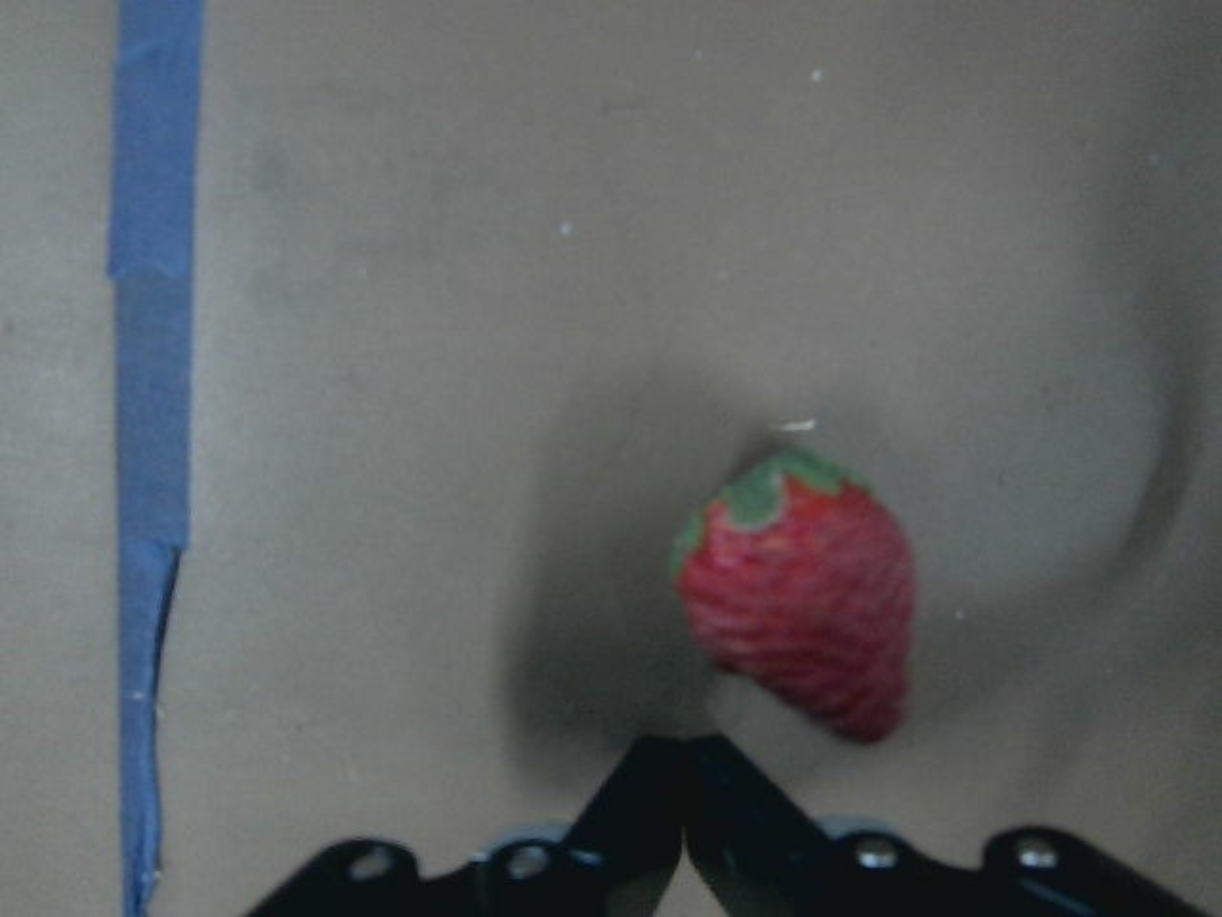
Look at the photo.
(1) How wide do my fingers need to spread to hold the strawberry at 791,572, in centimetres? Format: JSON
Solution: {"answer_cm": 4.0}
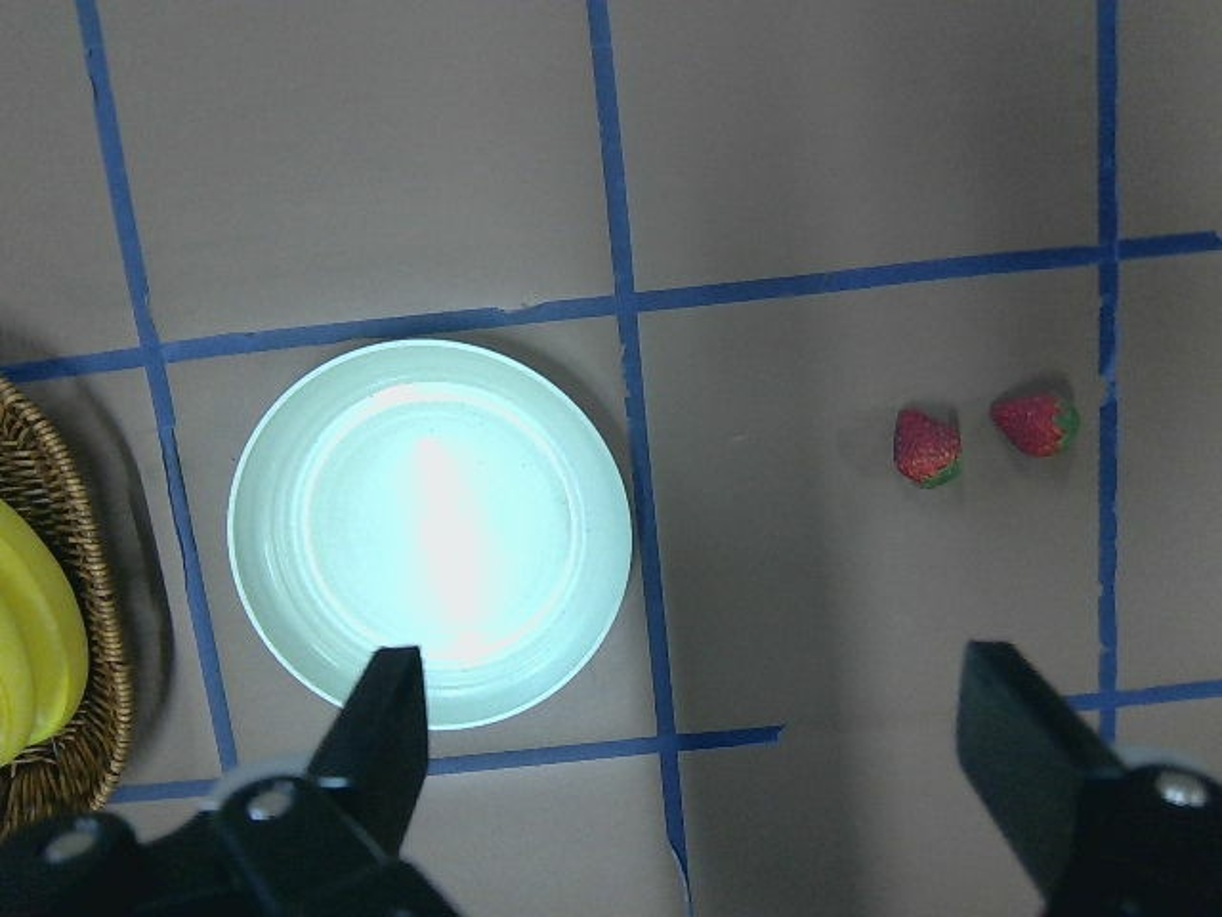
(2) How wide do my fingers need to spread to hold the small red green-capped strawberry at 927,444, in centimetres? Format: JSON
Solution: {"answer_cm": 3.1}
